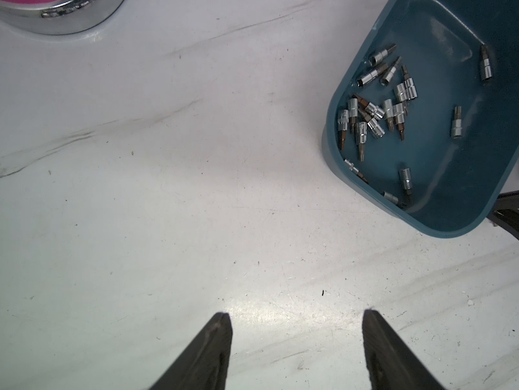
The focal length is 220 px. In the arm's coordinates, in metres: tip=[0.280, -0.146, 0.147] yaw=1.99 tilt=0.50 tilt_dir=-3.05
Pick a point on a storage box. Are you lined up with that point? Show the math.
Storage box: at (507, 161)
Where the gripper would land: (264, 246)
Offset right in the picture ≈ 0.207 m
Offset up in the picture ≈ 0.076 m
Picture right, in the arm's axes = (cos(yaw), sin(yaw)) = (cos(1.99), sin(1.99)) = (-0.407, 0.913)
Picture up, in the arm's axes = (-sin(yaw), cos(yaw)) = (-0.913, -0.407)
Move = offset right * picture right + offset up * picture up = 0.207 * (-0.407, 0.913) + 0.076 * (-0.913, -0.407) = (-0.154, 0.158) m
New position = tip + move = (0.280, -0.146) + (-0.154, 0.158) = (0.126, 0.012) m
Length of the move = sqrt((-0.154)^2 + 0.158^2) = 0.221 m
Lined up (within 0.02 m)? 0.221 >= 0.02, so no
